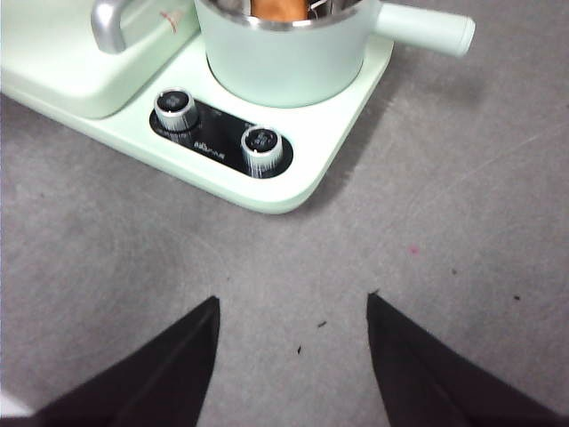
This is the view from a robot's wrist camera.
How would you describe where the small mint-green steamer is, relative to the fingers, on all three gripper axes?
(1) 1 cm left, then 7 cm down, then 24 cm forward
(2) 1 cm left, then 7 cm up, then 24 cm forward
2
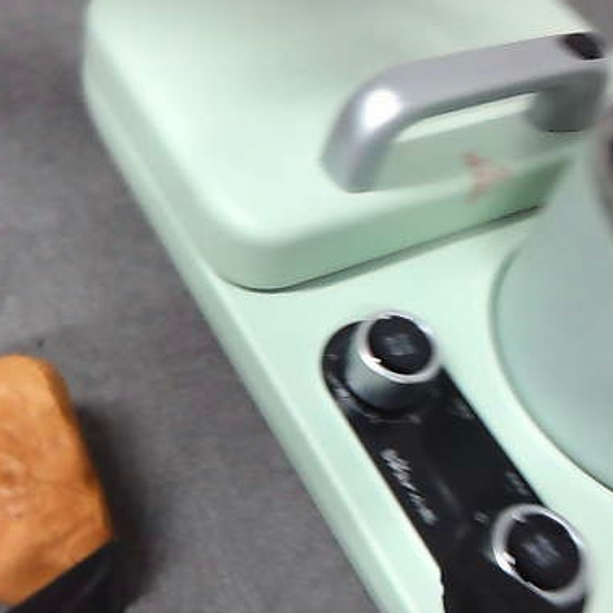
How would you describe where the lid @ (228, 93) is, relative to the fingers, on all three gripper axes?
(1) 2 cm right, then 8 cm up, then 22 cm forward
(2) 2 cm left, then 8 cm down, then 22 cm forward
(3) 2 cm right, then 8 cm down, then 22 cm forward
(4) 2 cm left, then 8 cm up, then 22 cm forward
4
